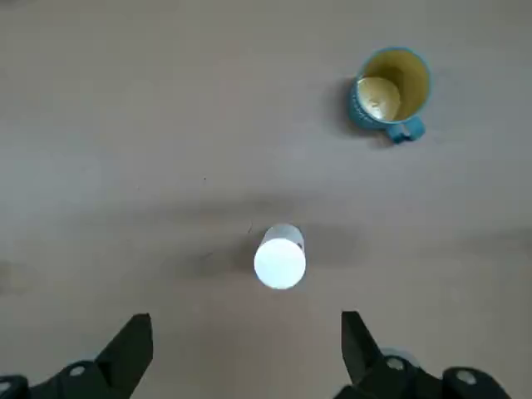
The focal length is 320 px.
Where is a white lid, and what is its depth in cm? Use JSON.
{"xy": [279, 259], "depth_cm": 35.1}
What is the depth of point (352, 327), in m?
0.122
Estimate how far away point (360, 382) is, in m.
0.087
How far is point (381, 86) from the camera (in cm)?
43.3
